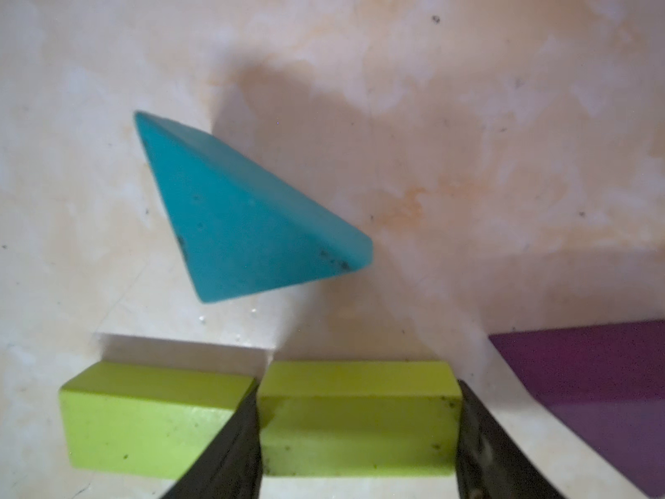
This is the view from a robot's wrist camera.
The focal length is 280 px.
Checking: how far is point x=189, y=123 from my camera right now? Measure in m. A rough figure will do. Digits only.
0.09
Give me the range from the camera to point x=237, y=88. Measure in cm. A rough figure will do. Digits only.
9
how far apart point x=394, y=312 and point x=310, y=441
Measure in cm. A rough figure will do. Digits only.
4
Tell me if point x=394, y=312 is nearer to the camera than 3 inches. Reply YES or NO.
NO.
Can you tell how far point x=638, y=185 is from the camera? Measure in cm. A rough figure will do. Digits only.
8
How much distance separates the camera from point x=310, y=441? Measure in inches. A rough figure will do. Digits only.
3
